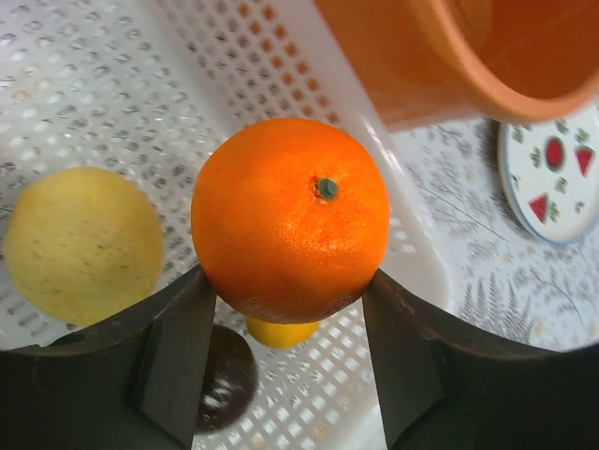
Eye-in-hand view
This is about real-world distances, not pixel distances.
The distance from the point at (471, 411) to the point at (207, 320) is 3.7 in.
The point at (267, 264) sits 4.4 in from the camera.
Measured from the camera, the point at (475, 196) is 15.0 in away.
